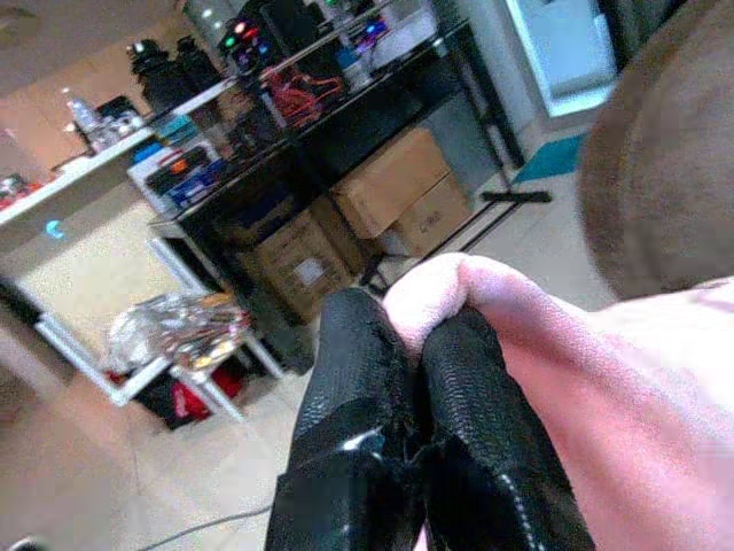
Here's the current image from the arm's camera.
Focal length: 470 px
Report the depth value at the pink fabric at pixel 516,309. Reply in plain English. Depth: 94 millimetres.
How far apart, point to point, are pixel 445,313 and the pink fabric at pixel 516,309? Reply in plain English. Roughly 21 millimetres.
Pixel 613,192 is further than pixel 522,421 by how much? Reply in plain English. I'd say 444 millimetres.
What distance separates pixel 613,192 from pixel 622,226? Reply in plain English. ~39 millimetres
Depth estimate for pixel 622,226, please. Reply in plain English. It's about 510 millimetres away.
